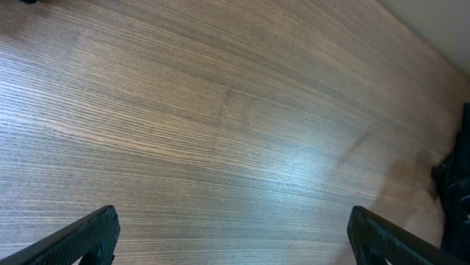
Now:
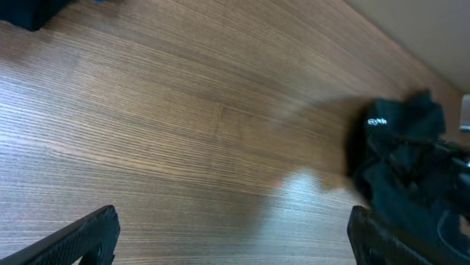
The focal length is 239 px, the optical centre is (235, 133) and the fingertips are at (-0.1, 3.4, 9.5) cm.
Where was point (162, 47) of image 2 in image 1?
[165, 25]
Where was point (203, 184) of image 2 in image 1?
[205, 167]
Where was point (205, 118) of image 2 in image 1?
[210, 100]
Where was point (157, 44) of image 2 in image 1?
[159, 22]
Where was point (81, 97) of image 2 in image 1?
[81, 76]
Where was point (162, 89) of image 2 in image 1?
[164, 69]
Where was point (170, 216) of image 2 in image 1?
[172, 198]
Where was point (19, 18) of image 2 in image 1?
out of view
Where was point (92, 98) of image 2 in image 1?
[92, 77]
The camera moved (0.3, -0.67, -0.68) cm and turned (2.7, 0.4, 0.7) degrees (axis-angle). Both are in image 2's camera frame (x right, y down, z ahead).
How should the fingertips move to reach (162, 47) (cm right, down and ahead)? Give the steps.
Same point in image 1: (165, 25)
Lens distortion: small
Corrected for the turn = (165, 25) rotated by (-2.7, -0.4, -0.7) degrees = (163, 39)
Disparity in y = 39 - 47 = -8 px, too small to triangulate
Depth ~ 27.7 cm
Right of the camera = (x - centre x) * depth / focal length = (162 - 235) * 27.7 / 239 = -8.5 cm
Down from the camera = (y - centre y) * depth / focal length = (47 - 133) * 27.7 / 239 = -10.0 cm
From the fingertips = (right, down, depth) - fingertips = (-8.5, -10.0, 27.7) - (-0.1, 3.4, 9.5) = (-8.4, -13.4, 18.2) cm
Between the fingers? no
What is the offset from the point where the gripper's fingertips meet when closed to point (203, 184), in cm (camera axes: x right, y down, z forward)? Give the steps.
Same point in image 1: (205, 167)
Lens distortion: small
Corrected for the turn = (205, 167) rotated by (-2.7, -0.4, -0.7) degrees = (204, 179)
Disparity in y = 179 - 184 = -5 px, too small to triangulate
Depth ~ 28.8 cm
Right of the camera = (x - centre x) * depth / focal length = (203 - 235) * 28.8 / 239 = -3.9 cm
Down from the camera = (y - centre y) * depth / focal length = (184 - 133) * 28.8 / 239 = 6.1 cm
From the fingertips = (right, down, depth) - fingertips = (-3.9, 6.1, 28.8) - (-0.1, 3.4, 9.5) = (-3.8, 2.7, 19.3) cm
Between the fingers? no
